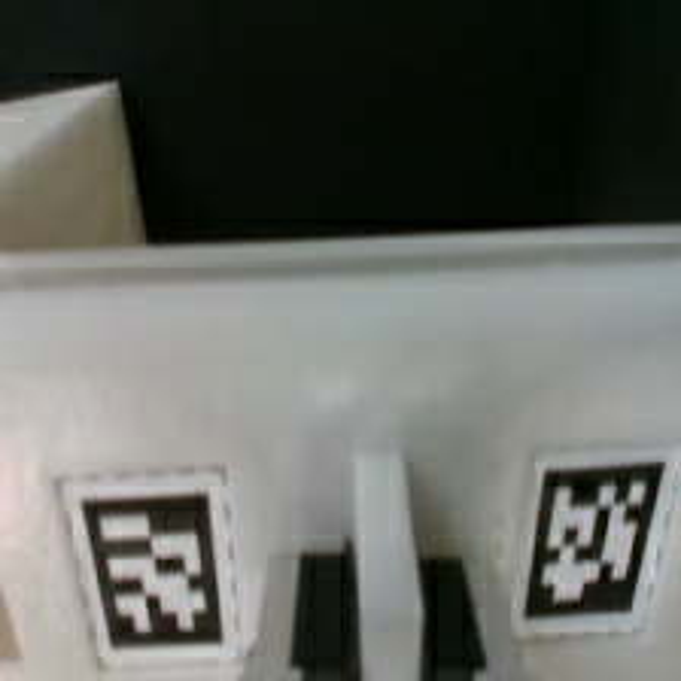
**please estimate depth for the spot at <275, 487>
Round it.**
7 centimetres

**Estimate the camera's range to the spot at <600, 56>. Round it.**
11 centimetres

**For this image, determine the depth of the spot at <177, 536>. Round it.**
7 centimetres

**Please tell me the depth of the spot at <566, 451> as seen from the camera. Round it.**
7 centimetres

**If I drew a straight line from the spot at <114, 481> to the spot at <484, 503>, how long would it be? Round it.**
6 centimetres

